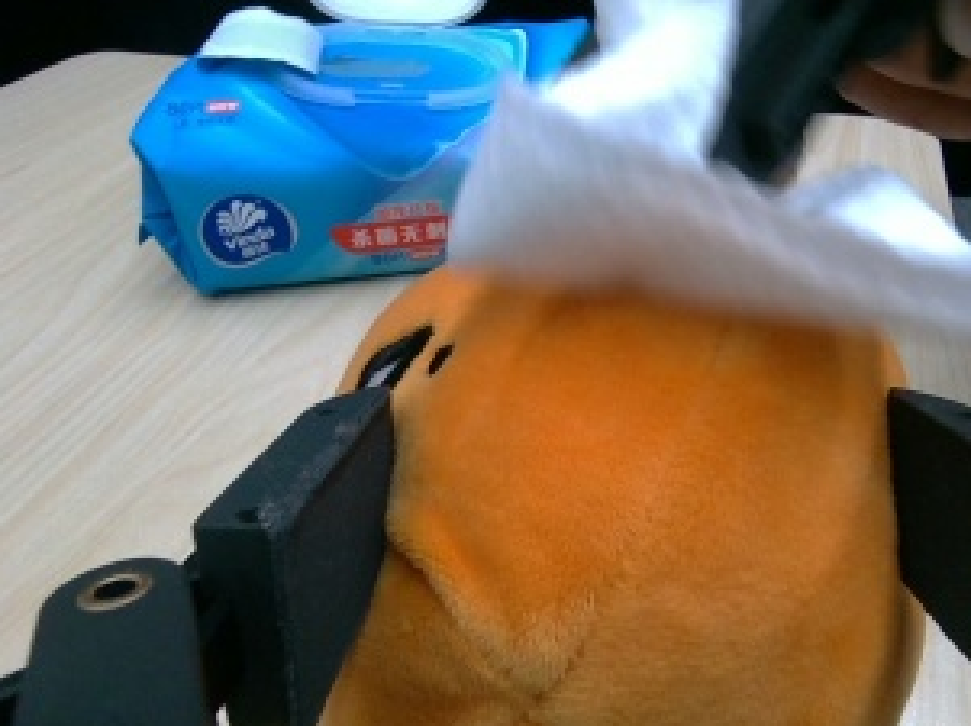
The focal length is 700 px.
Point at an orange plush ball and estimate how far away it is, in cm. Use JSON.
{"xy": [643, 614], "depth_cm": 7.3}
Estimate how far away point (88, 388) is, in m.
0.250
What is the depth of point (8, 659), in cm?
17.8
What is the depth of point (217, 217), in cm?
25.9
